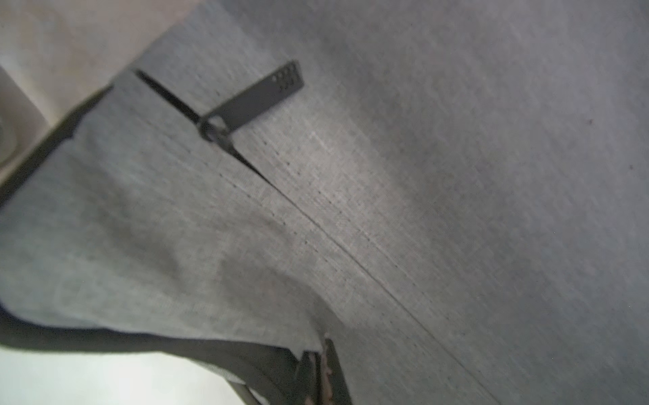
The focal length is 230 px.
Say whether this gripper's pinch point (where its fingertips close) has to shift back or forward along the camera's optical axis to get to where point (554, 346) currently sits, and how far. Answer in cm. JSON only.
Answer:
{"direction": "forward", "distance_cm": 2.7}

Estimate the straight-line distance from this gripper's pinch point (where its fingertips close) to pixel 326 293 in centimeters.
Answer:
1.8

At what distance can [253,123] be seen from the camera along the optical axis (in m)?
0.08

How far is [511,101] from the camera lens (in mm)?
109

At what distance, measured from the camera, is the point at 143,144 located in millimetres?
72

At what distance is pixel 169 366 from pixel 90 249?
0.248ft

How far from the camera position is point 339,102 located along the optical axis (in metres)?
0.09

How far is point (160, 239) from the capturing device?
0.07 meters

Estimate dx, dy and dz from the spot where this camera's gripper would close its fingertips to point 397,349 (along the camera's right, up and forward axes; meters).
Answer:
(0.035, -0.010, 0.012)

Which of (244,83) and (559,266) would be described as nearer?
(244,83)

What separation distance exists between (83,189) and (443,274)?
0.14 meters

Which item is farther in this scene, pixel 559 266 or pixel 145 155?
pixel 559 266

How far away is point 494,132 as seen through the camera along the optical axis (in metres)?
0.11

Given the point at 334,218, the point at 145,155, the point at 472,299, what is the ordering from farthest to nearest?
the point at 472,299 → the point at 334,218 → the point at 145,155

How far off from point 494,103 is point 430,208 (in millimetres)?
56

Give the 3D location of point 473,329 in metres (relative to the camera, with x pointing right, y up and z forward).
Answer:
(0.077, -0.056, 0.115)

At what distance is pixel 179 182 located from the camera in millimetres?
75

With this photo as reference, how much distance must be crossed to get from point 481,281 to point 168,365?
6.24 inches

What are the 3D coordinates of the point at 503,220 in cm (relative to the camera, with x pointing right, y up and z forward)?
(8.9, -0.4, 11.1)

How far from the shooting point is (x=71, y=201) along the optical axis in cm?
6.5

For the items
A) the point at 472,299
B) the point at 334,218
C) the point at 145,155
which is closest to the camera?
the point at 145,155

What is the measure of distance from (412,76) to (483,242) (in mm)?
80

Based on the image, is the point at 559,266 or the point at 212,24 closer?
the point at 212,24

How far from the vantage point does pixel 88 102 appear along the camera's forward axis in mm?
69

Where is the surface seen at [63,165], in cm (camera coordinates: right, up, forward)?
(-7.6, 1.2, 6.7)

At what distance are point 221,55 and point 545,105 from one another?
0.15 m

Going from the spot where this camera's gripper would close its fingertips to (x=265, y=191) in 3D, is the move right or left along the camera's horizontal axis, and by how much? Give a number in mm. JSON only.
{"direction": "left", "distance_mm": 21}
